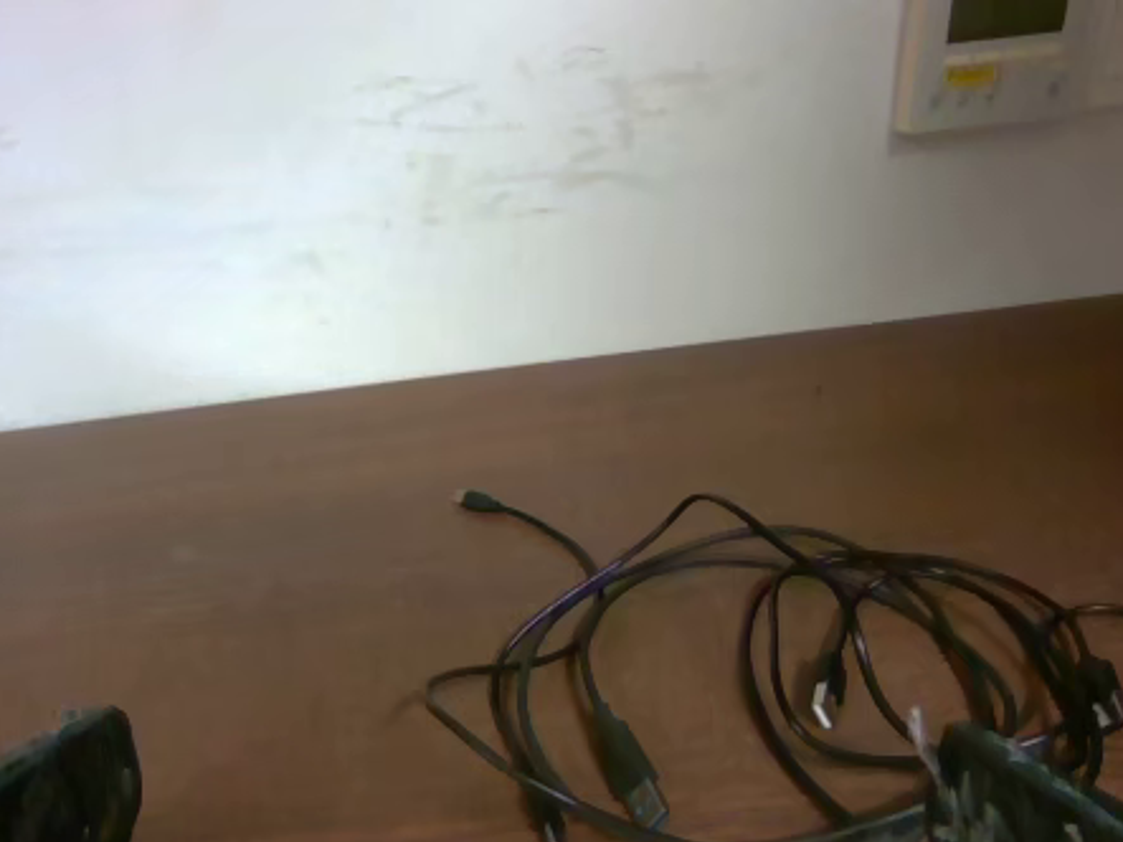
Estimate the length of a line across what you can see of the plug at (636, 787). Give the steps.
Real size ≈ 4.7 cm
Opposite edges: (593, 715), (660, 826)
Size in pixels = √((660 - 593)² + (826 - 715)²) = 130 px
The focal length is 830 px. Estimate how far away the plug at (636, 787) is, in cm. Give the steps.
Depth = focal length · real size / size in pixels = 830 · 4.7 / 130 = 30.0 cm
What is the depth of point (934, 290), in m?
0.637
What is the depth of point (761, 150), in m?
0.571
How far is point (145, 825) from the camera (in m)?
0.293
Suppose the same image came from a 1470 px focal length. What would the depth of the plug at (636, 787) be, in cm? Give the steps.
Depth = focal length · real size / size in pixels = 1470 · 4.7 / 130 = 53.1 cm
